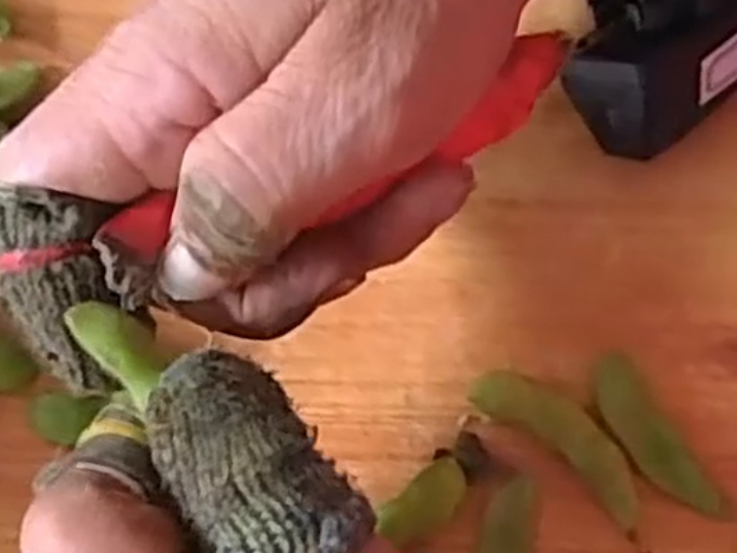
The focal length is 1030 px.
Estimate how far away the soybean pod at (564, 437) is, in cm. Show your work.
Edge pixels: (473, 382), (638, 521)
Real size ≈ 5.2 cm
Apparent size = √((638 − 473)² + (521 − 382)²) = 216 px
Depth = focal length × real size ÷ apparent size = 1030 × 5.2 ÷ 216 = 24.8 cm
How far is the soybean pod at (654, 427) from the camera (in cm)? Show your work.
Edge pixels: (603, 354), (713, 516)
Real size ≈ 4.7 cm
Apparent size = √((713 − 603)² + (516 − 354)²) = 196 px
Depth = focal length × real size ÷ apparent size = 1030 × 4.7 ÷ 196 = 24.7 cm
